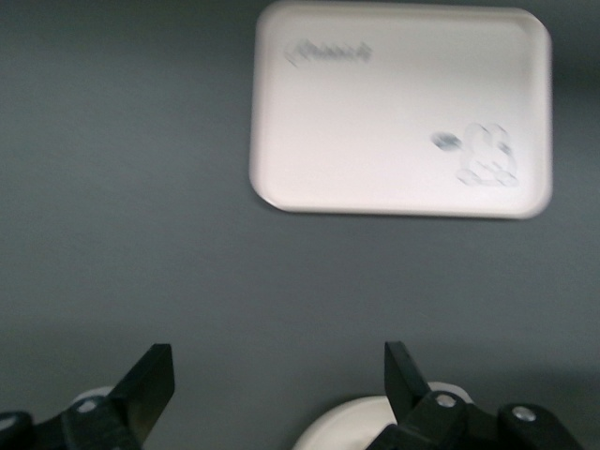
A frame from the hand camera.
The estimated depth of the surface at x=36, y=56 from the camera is 0.396 metres.
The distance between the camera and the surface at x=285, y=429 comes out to 0.372 metres.
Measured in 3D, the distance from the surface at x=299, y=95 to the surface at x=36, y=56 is 0.293 metres.
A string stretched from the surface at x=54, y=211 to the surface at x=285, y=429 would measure 0.335 metres.
